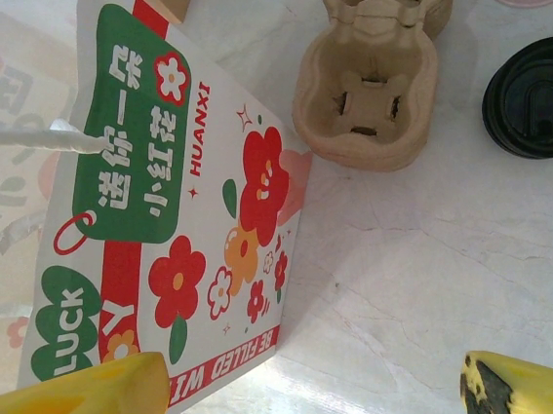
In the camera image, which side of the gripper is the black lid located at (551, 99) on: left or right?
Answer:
Right
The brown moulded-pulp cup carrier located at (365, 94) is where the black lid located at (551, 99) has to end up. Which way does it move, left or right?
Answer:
Left
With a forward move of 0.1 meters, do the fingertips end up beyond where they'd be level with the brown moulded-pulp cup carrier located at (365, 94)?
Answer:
No
